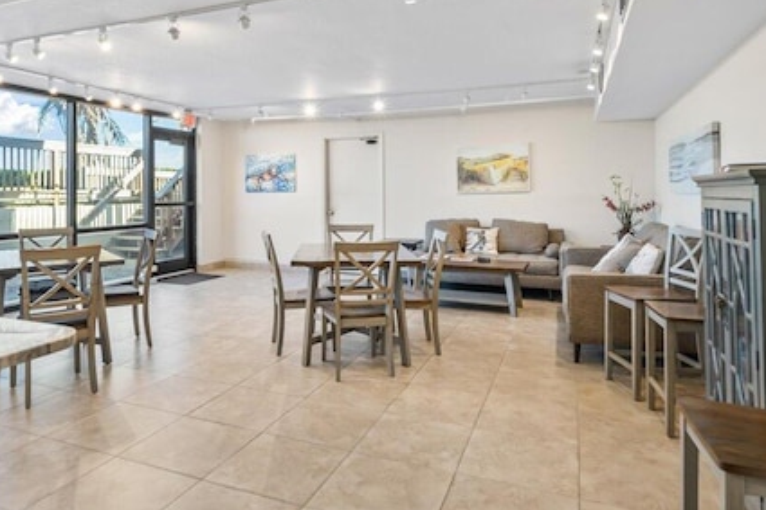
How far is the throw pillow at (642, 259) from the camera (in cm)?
395.3
